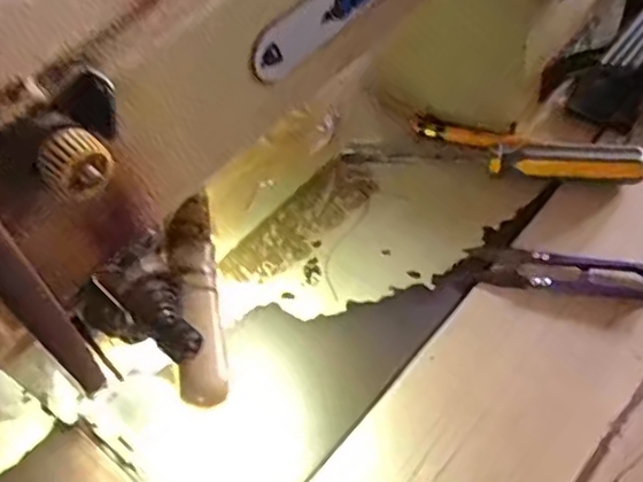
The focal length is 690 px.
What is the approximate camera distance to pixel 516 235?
15.08 inches

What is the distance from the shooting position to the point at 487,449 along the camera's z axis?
31.3 cm

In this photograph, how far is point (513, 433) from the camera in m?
0.32

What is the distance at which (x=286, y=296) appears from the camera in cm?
37.7

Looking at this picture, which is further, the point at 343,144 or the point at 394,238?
the point at 343,144

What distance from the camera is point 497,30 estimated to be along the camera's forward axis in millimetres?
390

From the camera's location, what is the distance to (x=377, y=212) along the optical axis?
40.4 centimetres

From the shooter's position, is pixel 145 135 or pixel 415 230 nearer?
pixel 145 135

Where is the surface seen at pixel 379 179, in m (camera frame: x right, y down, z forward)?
(0.035, -0.037, 0.418)

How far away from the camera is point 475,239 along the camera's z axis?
0.39 metres

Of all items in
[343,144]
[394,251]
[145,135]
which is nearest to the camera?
[145,135]

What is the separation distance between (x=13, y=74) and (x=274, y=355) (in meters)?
0.22

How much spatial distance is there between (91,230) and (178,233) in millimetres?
66

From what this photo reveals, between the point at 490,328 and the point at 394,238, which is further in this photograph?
the point at 394,238

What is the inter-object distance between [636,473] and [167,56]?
0.904 ft

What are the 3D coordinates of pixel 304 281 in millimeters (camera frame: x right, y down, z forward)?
(-9, 22, 381)

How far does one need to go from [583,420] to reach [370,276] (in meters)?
0.13

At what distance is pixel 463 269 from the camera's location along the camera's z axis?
375 millimetres

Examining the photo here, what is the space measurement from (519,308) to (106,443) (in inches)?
8.54

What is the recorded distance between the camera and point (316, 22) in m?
0.23

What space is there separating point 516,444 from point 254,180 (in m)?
0.22

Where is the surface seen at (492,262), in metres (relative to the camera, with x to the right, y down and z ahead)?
(0.092, 0.011, 0.374)

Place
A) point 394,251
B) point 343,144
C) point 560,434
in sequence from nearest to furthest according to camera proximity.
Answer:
point 560,434 → point 394,251 → point 343,144
